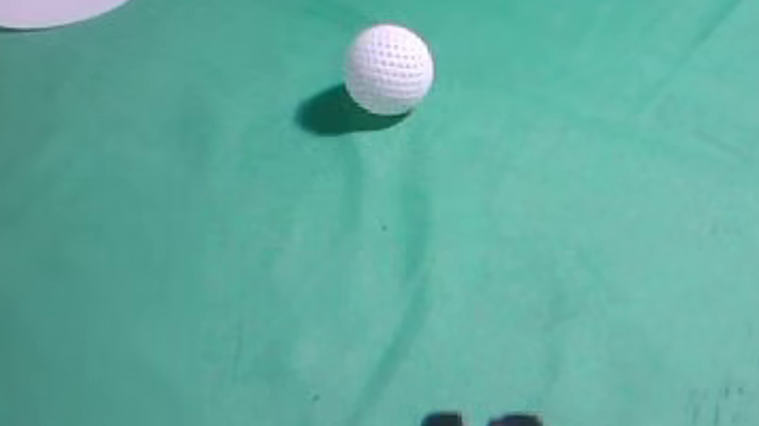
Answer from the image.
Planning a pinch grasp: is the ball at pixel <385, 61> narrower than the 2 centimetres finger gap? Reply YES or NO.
NO
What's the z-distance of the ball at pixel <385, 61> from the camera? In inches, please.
Approximately 17.9 inches.
